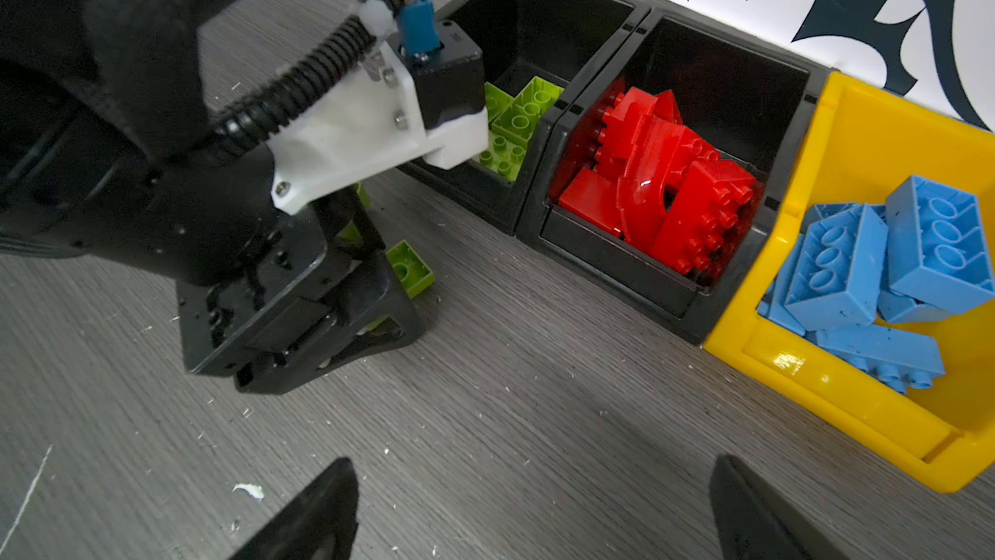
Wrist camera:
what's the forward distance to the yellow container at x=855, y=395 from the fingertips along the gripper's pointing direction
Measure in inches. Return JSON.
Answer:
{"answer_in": 2.9}
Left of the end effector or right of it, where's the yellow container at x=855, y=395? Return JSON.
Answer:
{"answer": "right"}
